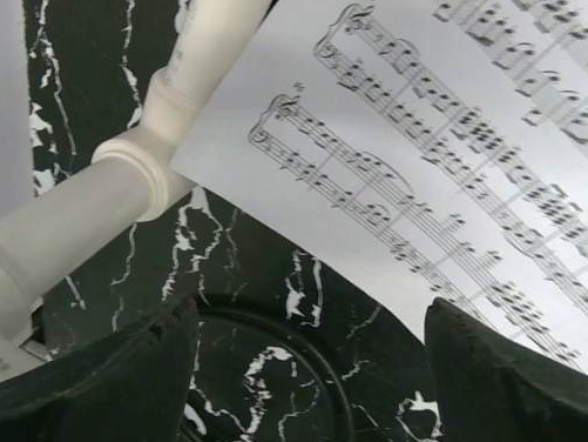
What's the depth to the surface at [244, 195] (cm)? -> 23 cm
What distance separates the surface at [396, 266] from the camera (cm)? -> 22 cm
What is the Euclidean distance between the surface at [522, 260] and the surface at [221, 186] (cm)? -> 13 cm
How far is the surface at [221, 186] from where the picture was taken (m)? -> 0.23 m
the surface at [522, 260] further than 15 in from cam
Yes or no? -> No
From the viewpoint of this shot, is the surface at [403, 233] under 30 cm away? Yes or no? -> Yes
